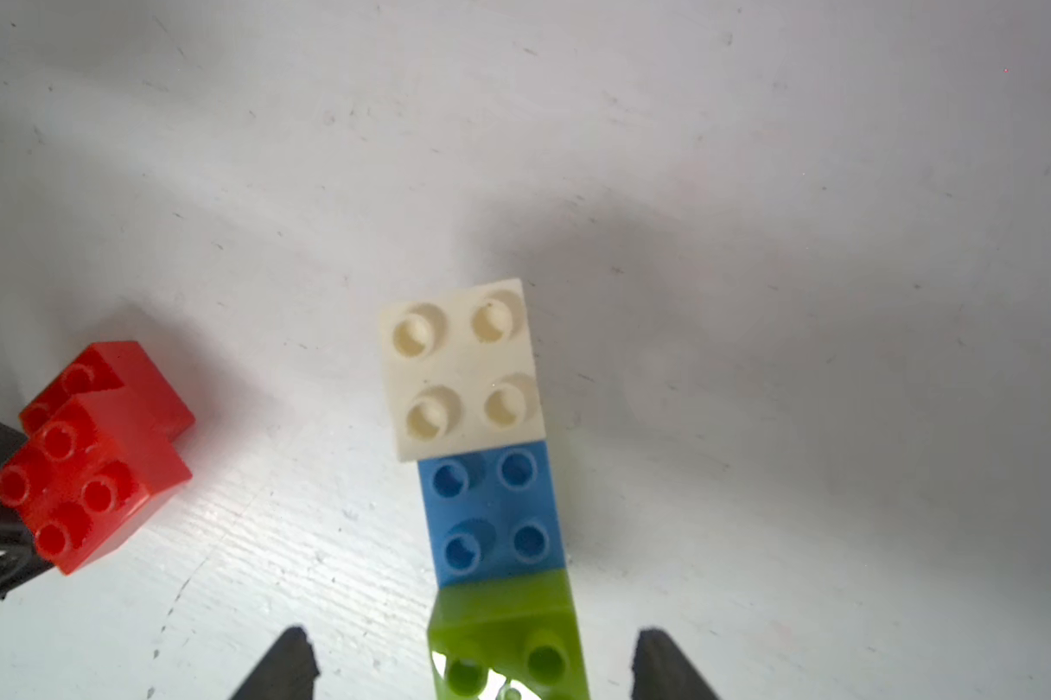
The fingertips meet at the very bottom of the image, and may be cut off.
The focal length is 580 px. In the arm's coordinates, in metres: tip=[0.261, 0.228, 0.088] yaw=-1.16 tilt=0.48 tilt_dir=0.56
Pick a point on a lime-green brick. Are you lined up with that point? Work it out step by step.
Lime-green brick: at (508, 668)
Spot straight below the gripper: (474, 581)
Error right in the picture ≈ 0.007 m
Error up in the picture ≈ -0.013 m
Picture right, in the arm's axes = (cos(yaw), sin(yaw)) = (cos(-1.16), sin(-1.16)) = (0.399, -0.917)
Picture up, in the arm's axes = (-sin(yaw), cos(yaw)) = (0.917, 0.399)
Move = error right × picture right + error up × picture up = 0.007 × (0.399, -0.917) + (-0.013) × (0.917, 0.399) = (-0.009, -0.012) m
New position = tip + move = (0.261, 0.228) + (-0.009, -0.012) = (0.252, 0.216) m
Distance to move = √((-0.009)² + (-0.012)²) = 0.015 m
Lined up (within 0.02 m)? 0.015 < 0.02, so yes
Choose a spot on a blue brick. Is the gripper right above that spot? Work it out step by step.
Blue brick: at (491, 505)
Spot straight below the gripper: (474, 581)
Error right in the picture ≈ 0.003 m
Error up in the picture ≈ 0.013 m
Picture right, in the arm's axes = (cos(yaw), sin(yaw)) = (cos(-1.16), sin(-1.16)) = (0.399, -0.917)
Picture up, in the arm's axes = (-sin(yaw), cos(yaw)) = (0.917, 0.399)
Move = error right × picture right + error up × picture up = 0.003 × (0.399, -0.917) + 0.013 × (0.917, 0.399) = (0.013, 0.002) m
New position = tip + move = (0.261, 0.228) + (0.013, 0.002) = (0.274, 0.230) m
Distance to move = √(0.013² + 0.002²) = 0.013 m
Lined up (within 0.02 m)? 0.013 < 0.02, so yes
